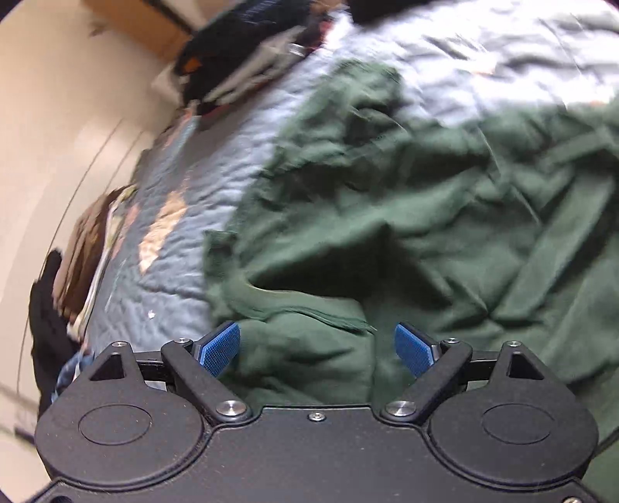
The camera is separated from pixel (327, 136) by 9.8 inches.
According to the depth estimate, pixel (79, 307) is 33.7 inches from the camera.
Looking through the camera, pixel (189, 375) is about 2.9 inches away.
